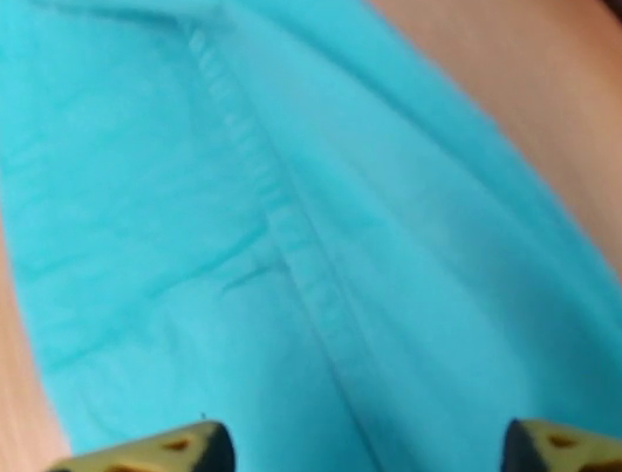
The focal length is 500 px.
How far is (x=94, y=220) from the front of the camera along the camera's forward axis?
6.83 inches

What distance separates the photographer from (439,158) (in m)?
0.179

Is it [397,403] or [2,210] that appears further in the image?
[2,210]

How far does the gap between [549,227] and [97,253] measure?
0.550ft

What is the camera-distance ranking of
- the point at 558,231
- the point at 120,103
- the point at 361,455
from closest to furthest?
1. the point at 361,455
2. the point at 558,231
3. the point at 120,103

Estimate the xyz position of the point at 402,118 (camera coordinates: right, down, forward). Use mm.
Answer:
(35, -45, 186)

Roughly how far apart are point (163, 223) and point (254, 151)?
0.043 metres

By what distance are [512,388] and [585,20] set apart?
0.622ft

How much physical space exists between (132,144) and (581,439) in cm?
17.8

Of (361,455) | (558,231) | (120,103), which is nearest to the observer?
(361,455)

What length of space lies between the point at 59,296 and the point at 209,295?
6.0 cm

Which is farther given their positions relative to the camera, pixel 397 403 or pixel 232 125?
pixel 232 125

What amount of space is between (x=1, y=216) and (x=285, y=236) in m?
0.126

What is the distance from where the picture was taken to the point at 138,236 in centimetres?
17.1

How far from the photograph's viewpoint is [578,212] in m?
0.172

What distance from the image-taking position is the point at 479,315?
0.158 meters

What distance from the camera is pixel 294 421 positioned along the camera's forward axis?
0.489 ft

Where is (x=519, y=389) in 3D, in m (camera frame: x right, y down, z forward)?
(0.068, 0.053, 0.149)

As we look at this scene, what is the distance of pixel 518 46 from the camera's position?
7.94 inches

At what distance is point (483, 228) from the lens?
16.9cm

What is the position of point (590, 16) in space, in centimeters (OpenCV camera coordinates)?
(14.6, -11.5, 21.0)

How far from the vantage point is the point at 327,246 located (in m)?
0.169

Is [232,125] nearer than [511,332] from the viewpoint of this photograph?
No
